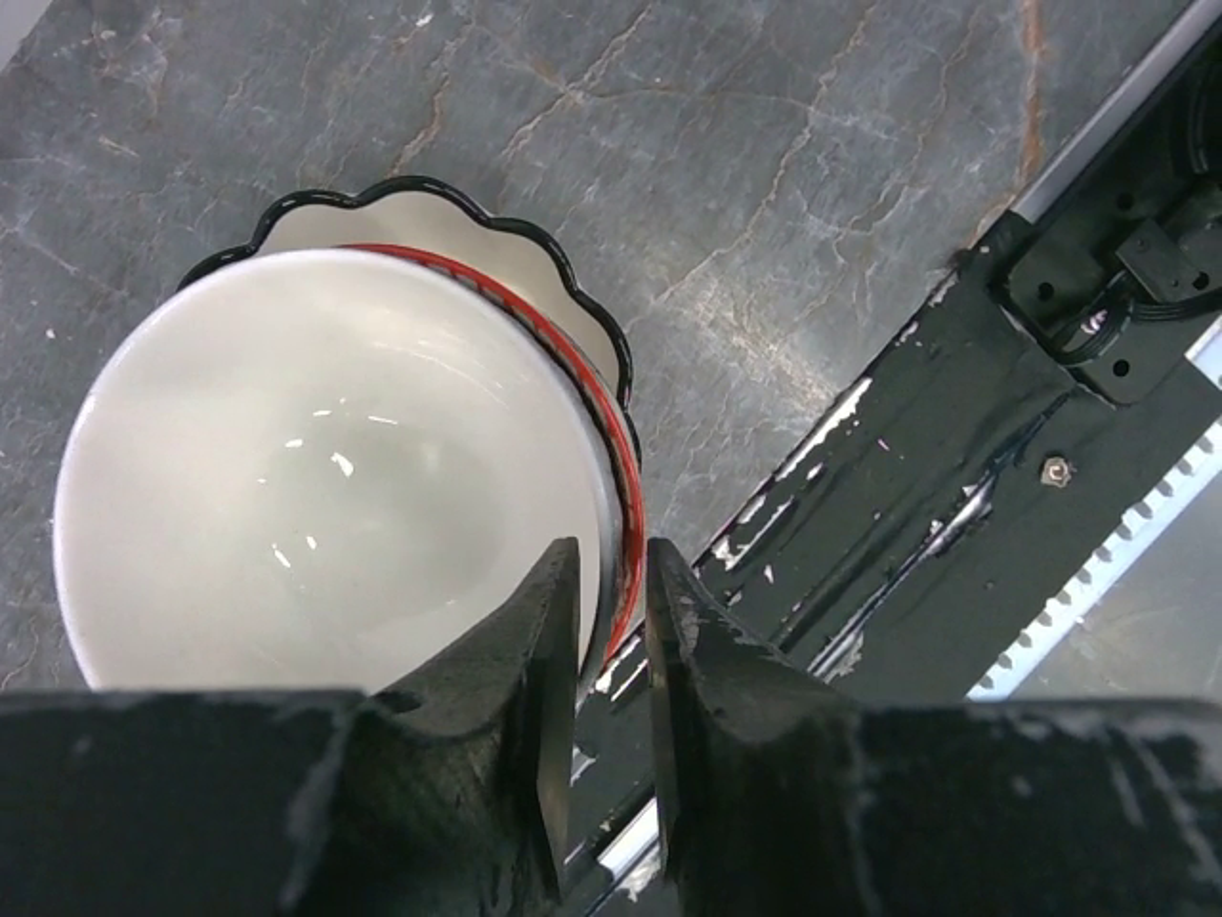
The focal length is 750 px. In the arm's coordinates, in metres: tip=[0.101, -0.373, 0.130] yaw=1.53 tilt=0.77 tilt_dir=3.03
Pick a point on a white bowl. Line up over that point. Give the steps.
White bowl: pixel (329, 457)
Spot straight below the gripper: (611, 553)
Error right in the picture ~ -0.058 m
Error up in the picture ~ 0.020 m
Picture right, in the arm's axes = (cos(yaw), sin(yaw)) = (cos(1.53), sin(1.53)) = (0.041, 0.999)
Picture up, in the arm's axes = (-sin(yaw), cos(yaw)) = (-0.999, 0.041)
Move = error right * picture right + error up * picture up = -0.058 * (0.041, 0.999) + 0.020 * (-0.999, 0.041) = (-0.022, -0.057) m
Goal = tip + move = (0.101, -0.373) + (-0.022, -0.057) = (0.079, -0.430) m
Length of the move = sqrt((-0.022)**2 + (-0.057)**2) = 0.061 m
Lined up already (within 0.02 m)? 0.061 >= 0.02, so no
